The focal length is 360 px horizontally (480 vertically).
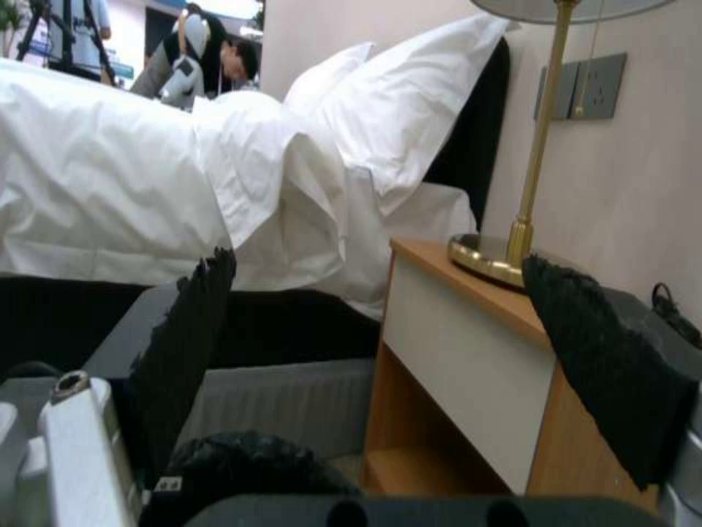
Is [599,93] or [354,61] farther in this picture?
[354,61]

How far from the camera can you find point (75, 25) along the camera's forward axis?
76.90 inches

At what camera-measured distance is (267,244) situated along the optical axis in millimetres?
643

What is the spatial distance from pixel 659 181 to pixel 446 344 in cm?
40.0

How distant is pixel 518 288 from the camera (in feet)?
1.72

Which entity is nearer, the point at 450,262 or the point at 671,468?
the point at 671,468

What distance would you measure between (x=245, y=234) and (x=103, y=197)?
21.5 centimetres

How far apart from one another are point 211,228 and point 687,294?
2.478 feet

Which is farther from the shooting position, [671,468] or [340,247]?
[340,247]

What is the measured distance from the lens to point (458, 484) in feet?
2.46

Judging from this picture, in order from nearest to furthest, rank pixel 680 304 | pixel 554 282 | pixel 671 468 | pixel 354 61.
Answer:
1. pixel 671 468
2. pixel 554 282
3. pixel 680 304
4. pixel 354 61

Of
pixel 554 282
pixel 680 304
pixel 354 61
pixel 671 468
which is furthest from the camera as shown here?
pixel 354 61

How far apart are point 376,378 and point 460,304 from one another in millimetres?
308

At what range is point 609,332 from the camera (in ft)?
0.28

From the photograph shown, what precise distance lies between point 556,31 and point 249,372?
0.73 metres

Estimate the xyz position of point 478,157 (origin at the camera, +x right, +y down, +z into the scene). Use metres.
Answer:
(0.326, -0.207, 0.907)

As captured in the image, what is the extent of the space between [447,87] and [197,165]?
2.042 ft

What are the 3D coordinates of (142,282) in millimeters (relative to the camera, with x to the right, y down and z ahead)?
(-351, 23, 591)

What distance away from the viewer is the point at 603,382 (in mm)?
88

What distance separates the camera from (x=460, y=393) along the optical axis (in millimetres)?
513

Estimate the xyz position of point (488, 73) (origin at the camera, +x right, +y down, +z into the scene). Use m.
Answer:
(0.342, -0.359, 0.882)

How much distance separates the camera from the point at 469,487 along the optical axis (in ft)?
2.46

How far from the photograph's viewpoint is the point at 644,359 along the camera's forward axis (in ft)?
0.25
